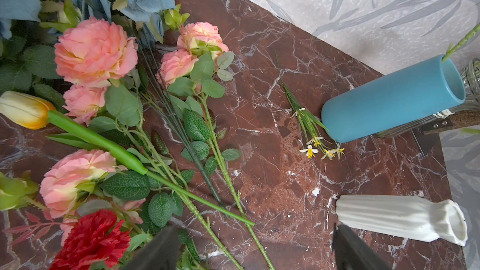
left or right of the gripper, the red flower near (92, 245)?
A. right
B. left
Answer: B
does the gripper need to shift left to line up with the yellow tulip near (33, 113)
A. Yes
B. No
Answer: A
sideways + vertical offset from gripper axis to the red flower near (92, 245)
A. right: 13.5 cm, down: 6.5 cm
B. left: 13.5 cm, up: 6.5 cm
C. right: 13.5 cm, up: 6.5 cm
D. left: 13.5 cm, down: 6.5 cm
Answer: D
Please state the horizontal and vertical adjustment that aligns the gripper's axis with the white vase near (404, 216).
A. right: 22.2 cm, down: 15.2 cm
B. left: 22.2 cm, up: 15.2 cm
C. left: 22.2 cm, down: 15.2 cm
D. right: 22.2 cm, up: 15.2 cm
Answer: A
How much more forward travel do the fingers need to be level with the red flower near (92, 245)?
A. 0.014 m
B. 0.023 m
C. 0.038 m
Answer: C
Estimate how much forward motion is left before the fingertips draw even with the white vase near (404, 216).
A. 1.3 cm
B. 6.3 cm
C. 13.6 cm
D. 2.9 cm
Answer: C
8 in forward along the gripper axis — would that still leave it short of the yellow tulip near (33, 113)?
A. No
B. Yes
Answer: A
